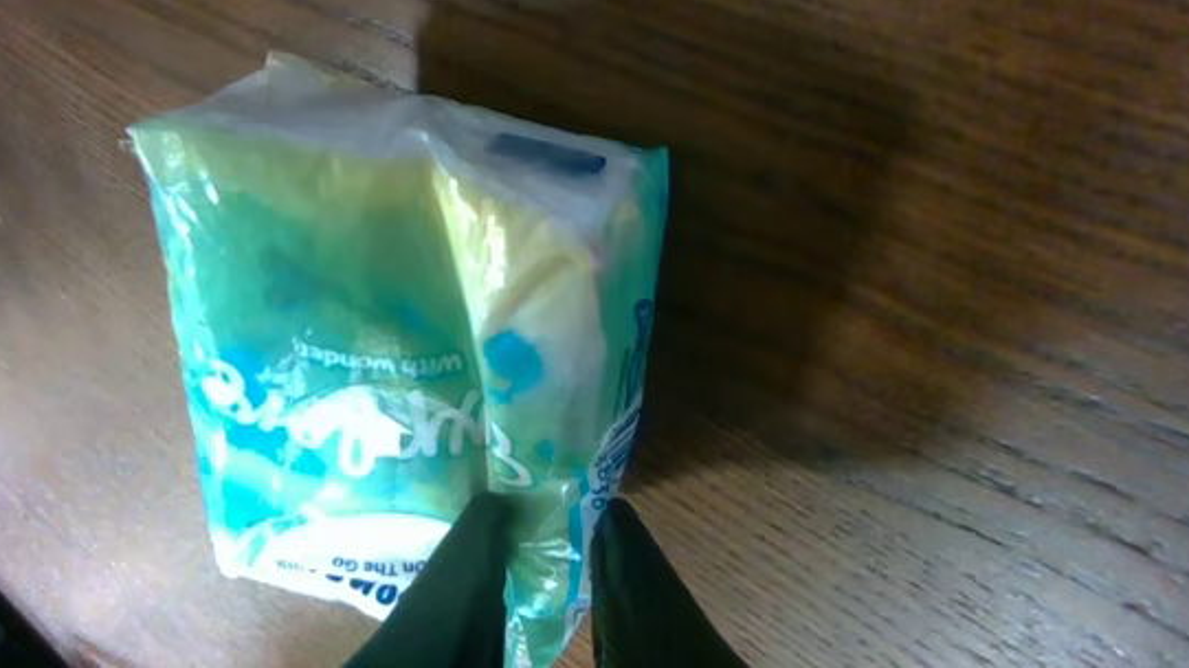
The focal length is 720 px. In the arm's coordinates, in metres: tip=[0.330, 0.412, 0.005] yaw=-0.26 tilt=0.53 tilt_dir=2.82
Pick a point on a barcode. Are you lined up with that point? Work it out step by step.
Barcode: at (623, 425)
Going straight down, the gripper lands at: (592, 475)
Offset right in the image ≈ 0.011 m
Offset up in the image ≈ 0.022 m
Image right, in the arm's axes = (cos(yaw), sin(yaw)) = (cos(-0.26), sin(-0.26)) = (0.966, -0.257)
Image up, in the arm's axes = (-sin(yaw), cos(yaw)) = (0.257, 0.966)
Move = offset right * image right + offset up * image up = 0.011 * (0.966, -0.257) + 0.022 * (0.257, 0.966) = (0.016, 0.018) m
New position = tip + move = (0.330, 0.412) + (0.016, 0.018) = (0.346, 0.430) m
Length of the move = sqrt(0.016^2 + 0.018^2) = 0.024 m
Lined up (within 0.02 m)? 0.024 >= 0.02, so no
